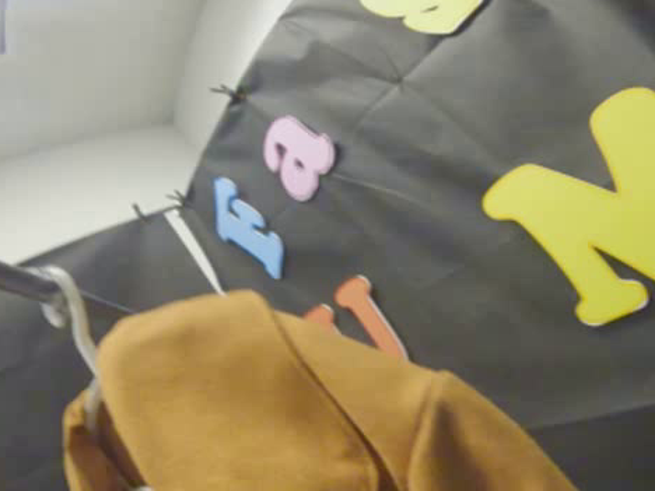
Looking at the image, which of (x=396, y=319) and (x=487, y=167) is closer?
(x=487, y=167)

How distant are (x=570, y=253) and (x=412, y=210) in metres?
0.28

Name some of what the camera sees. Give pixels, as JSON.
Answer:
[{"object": "hanger hook", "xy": [74, 314]}, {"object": "garment", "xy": [247, 434]}]

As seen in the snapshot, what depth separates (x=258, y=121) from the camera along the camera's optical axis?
0.87m

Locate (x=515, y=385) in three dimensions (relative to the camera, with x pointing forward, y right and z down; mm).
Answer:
(657, 341, 251)

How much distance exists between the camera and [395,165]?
0.70 metres

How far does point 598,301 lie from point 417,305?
33.5 cm

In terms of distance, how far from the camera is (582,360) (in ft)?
1.88

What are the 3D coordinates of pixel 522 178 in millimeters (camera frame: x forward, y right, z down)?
(517, 261, -123)

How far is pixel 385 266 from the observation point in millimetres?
764

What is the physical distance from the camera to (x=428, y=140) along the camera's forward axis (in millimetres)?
617

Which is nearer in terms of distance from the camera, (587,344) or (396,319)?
(587,344)

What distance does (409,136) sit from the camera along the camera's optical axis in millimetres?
642

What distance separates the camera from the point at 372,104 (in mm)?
668

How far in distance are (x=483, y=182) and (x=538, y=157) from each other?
110 mm

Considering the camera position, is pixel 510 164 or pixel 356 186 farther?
pixel 356 186

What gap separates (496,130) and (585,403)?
1.677ft

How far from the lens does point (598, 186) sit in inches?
16.81
